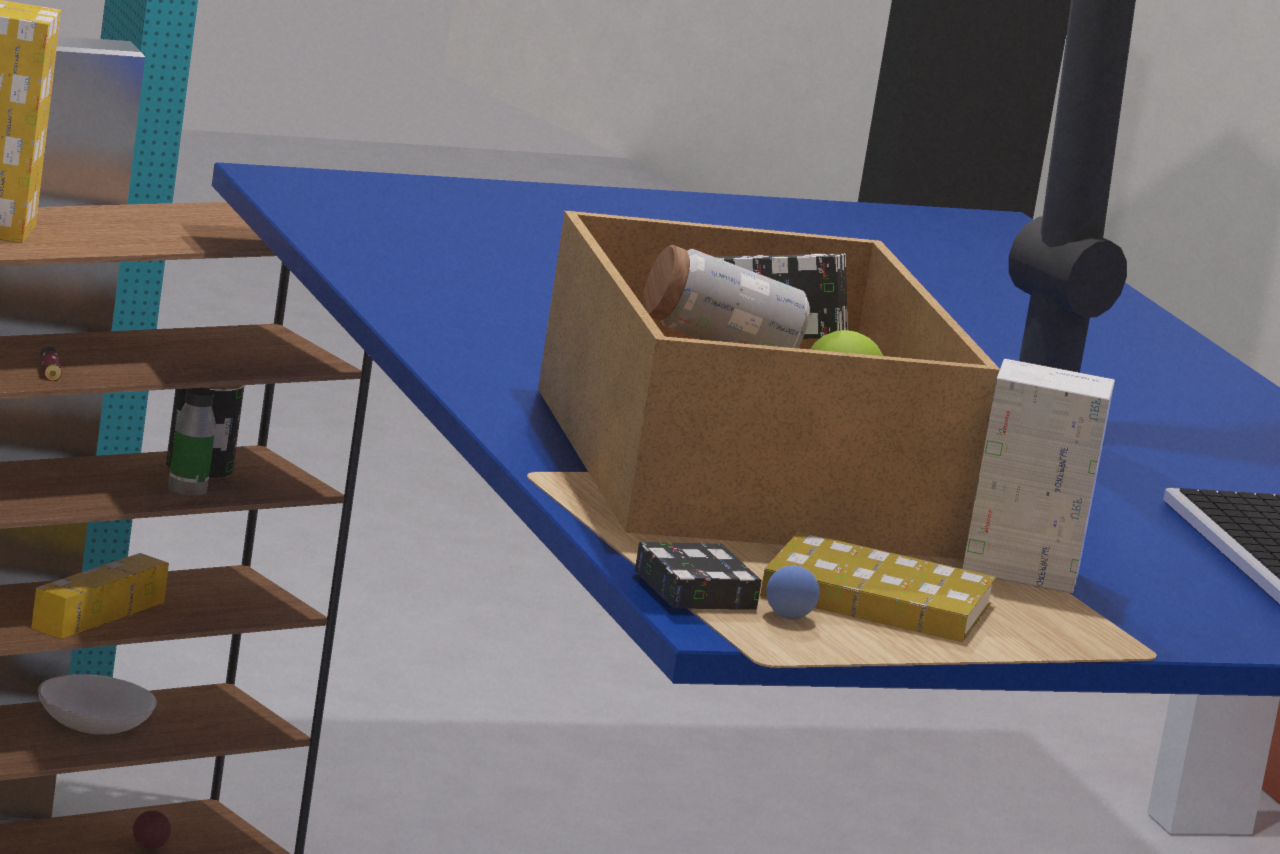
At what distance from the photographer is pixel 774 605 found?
3.72 meters

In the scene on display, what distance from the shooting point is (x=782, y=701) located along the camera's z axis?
5.96 metres

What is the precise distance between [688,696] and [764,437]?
206.4 cm

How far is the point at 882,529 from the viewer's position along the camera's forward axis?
3933 mm

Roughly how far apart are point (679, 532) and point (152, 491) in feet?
4.03

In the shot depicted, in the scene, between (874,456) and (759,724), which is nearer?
(874,456)

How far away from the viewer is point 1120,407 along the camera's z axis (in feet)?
14.79

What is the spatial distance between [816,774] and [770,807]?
5.85 inches

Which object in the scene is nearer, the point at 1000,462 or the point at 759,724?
the point at 1000,462

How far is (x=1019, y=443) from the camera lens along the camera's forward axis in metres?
3.88

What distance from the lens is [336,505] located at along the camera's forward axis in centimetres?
645.3

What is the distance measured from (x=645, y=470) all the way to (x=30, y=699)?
1471 millimetres

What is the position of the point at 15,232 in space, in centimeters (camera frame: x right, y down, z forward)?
(-64.3, -20.0, 478.1)

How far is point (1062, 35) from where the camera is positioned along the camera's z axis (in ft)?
20.61

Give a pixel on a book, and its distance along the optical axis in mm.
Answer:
(888, 586), 3777 mm

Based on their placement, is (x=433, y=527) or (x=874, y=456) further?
(x=433, y=527)

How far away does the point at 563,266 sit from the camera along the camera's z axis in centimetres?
419.5

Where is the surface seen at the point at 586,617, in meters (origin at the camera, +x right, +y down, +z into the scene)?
(-0.071, 0.253, 6.156)
